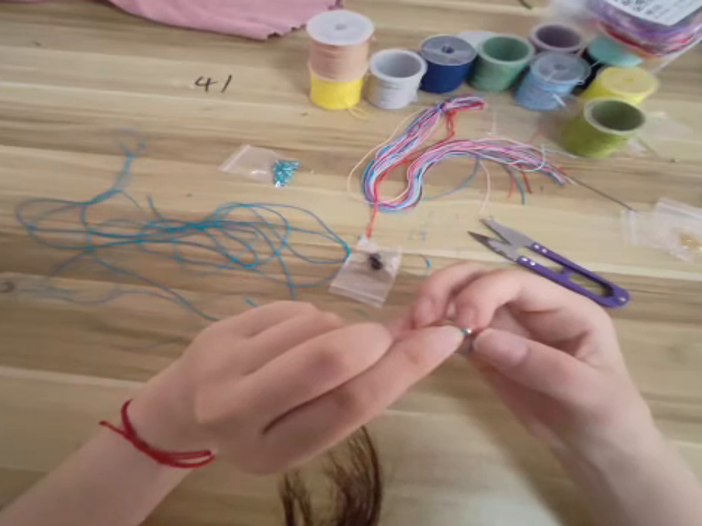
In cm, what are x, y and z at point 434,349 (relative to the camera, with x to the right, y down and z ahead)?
(2.6, 3.5, 14.9)

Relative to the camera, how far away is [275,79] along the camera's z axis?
0.414 metres

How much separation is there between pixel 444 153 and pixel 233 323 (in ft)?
0.957

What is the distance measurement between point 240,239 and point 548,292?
0.729 ft

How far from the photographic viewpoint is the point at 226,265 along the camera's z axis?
329 mm

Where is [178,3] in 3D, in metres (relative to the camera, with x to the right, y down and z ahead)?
(-0.169, -0.335, 0.427)

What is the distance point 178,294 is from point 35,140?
0.223 m

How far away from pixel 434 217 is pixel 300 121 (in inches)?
6.37

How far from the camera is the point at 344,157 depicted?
1.241ft

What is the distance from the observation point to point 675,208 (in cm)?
37.9

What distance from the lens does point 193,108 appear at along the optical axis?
39.1 centimetres

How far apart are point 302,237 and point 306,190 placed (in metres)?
0.055

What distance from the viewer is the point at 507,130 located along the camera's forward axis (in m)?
0.400

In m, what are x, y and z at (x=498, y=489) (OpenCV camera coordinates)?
(0.083, 0.170, 0.279)

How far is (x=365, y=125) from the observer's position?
0.395 meters

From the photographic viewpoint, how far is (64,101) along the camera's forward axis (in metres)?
0.387

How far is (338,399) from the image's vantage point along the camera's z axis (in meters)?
0.131
